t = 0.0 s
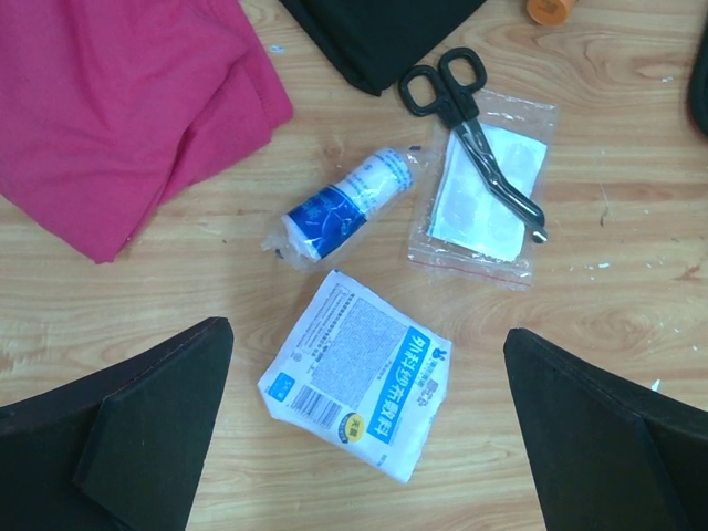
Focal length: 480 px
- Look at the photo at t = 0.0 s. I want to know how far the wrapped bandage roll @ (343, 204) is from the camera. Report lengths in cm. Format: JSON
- {"estimate_cm": 28.1}
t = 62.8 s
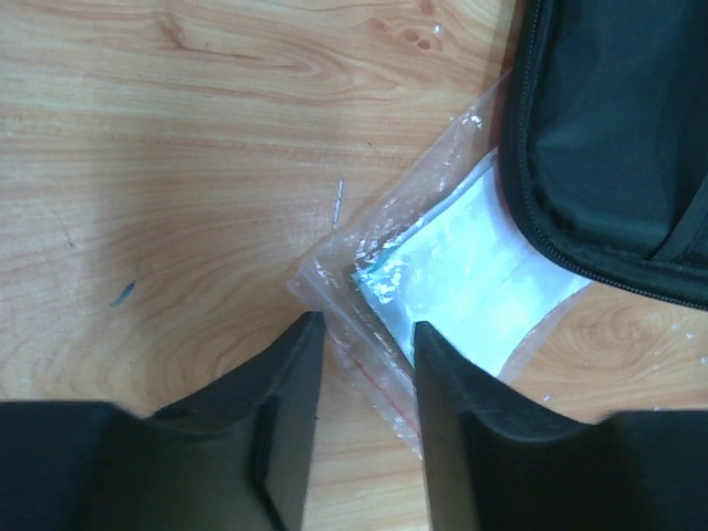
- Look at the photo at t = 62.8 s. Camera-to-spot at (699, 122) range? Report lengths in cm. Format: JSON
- {"estimate_cm": 15.6}
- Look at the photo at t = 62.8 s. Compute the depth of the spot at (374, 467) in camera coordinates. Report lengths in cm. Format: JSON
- {"estimate_cm": 17.0}
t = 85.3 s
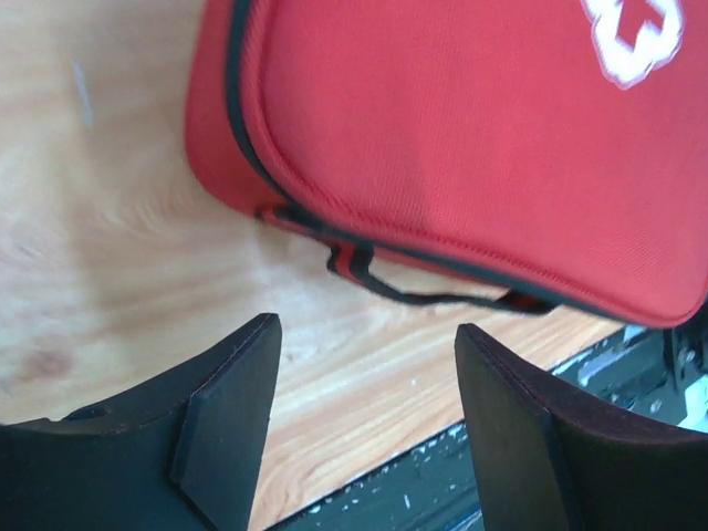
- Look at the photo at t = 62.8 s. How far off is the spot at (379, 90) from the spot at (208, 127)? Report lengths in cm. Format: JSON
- {"estimate_cm": 5.4}
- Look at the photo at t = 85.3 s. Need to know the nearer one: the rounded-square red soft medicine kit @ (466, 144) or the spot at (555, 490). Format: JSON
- {"estimate": "spot at (555, 490)"}
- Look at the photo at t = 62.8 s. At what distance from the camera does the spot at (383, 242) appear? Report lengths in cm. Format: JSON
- {"estimate_cm": 15.7}
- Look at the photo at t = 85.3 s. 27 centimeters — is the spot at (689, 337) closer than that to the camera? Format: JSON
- {"estimate": false}
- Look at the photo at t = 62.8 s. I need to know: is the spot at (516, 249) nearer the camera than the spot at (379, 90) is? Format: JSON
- {"estimate": false}
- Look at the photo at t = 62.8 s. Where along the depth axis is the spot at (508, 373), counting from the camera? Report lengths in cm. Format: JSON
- {"estimate_cm": 18.8}
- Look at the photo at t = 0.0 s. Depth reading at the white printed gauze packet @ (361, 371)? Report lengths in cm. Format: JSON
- {"estimate_cm": 29.6}
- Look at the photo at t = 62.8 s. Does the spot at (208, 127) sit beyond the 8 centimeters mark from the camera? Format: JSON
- {"estimate": true}
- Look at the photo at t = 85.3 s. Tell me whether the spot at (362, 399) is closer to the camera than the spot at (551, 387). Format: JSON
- {"estimate": false}
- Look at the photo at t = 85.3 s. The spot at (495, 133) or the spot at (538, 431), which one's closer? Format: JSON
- {"estimate": "spot at (538, 431)"}
